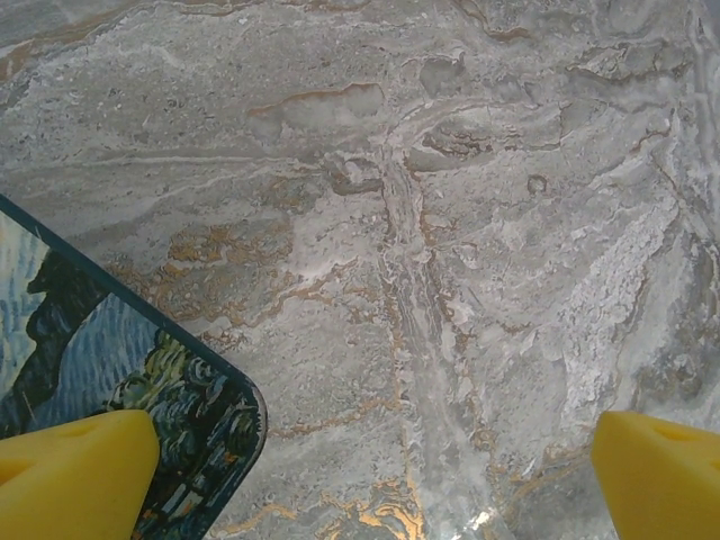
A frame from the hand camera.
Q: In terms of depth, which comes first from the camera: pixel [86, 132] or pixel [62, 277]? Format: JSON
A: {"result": "pixel [62, 277]"}
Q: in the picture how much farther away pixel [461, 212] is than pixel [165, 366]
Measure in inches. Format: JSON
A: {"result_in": 4.9}
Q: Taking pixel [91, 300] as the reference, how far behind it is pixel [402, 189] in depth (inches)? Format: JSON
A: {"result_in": 4.6}
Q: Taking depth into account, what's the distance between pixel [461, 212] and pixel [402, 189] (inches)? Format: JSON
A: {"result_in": 1.3}
